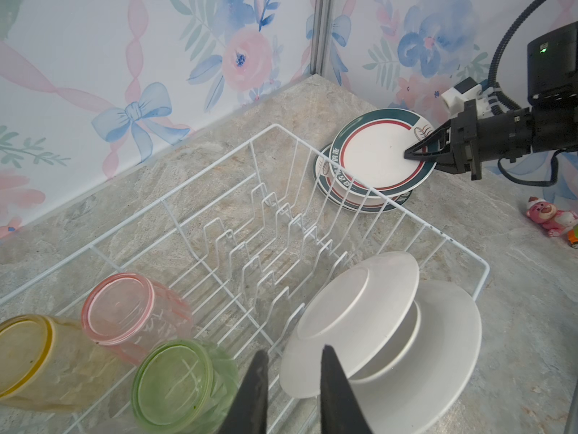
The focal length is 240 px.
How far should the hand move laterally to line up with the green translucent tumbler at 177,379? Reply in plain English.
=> Just about 90 millimeters left.
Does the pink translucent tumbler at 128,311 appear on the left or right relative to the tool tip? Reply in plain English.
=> I'm going with left.
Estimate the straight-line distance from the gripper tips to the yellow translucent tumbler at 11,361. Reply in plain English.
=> Distance is 262 millimeters.
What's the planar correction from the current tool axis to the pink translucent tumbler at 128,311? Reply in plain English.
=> It's 148 millimeters left and 84 millimeters down in the gripper's frame.
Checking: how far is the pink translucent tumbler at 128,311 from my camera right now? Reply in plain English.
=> Looks like 227 millimeters.
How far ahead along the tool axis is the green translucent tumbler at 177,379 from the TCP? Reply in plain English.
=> Around 65 millimeters to go.
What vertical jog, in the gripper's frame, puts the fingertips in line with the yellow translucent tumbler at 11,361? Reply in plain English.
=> It's 100 millimeters down in the gripper's frame.
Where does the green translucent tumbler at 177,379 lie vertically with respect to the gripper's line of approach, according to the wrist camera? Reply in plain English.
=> Jog 110 millimeters down.
